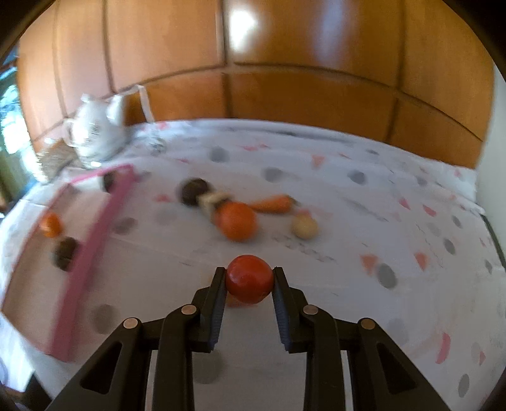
How wide should I open the fingers to get around the red tomato? Answer in a sentence.
Answer: I'd say 2.7 cm.
Find the real distance, not the image one, between the carrot at (272, 203) and the pale round fruit at (303, 226). Tell me briefly.
Answer: approx 4.8 cm
How far away from the viewer does the red tomato sit? Answer in a sentence.
Answer: The camera is 10.1 cm from the red tomato.
Which lies at a shorter distance from the camera: the pale round fruit or the carrot? Answer in a sentence.
Answer: The pale round fruit is nearer.
